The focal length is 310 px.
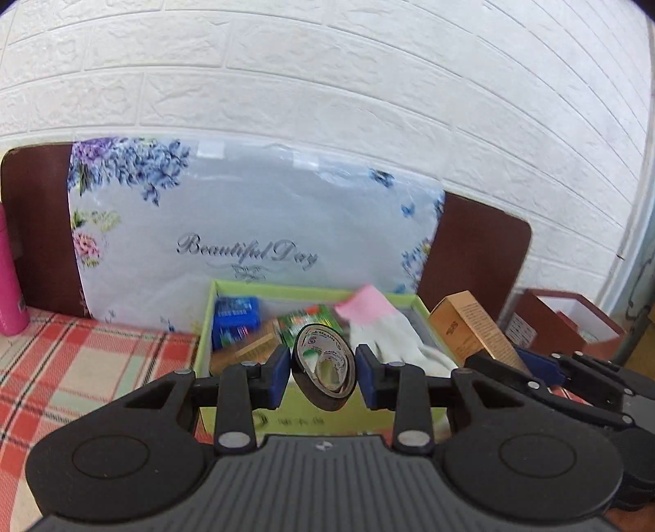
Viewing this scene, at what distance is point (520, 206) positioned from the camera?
42.4 centimetres

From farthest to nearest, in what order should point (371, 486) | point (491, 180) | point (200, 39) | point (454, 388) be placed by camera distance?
point (491, 180)
point (200, 39)
point (454, 388)
point (371, 486)

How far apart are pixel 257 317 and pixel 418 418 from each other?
0.282 metres

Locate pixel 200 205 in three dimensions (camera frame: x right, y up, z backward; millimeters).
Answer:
(-139, 81, -319)

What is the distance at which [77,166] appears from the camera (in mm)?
260

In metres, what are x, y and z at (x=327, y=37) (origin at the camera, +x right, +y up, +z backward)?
(0.005, 0.276, -0.272)

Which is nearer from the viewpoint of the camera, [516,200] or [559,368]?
[559,368]

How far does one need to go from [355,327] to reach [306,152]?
206 millimetres

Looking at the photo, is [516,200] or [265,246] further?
[516,200]

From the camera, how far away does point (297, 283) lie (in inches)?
15.25

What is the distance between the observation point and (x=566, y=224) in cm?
46.6

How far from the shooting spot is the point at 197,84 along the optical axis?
273 millimetres

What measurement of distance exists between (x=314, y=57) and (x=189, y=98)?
0.492 feet

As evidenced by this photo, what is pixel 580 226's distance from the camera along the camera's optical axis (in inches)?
18.77

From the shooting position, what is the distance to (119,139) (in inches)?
10.62

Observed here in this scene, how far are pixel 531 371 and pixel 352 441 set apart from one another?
0.202m

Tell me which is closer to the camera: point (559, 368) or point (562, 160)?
point (559, 368)

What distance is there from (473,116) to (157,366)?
527 millimetres

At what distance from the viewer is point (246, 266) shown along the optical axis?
0.365m

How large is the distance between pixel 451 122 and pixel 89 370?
1.841ft

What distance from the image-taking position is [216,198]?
12.58 inches

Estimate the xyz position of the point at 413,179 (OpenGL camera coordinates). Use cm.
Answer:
(11.5, 12.4, -36.2)

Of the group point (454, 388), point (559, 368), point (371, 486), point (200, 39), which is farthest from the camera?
point (200, 39)
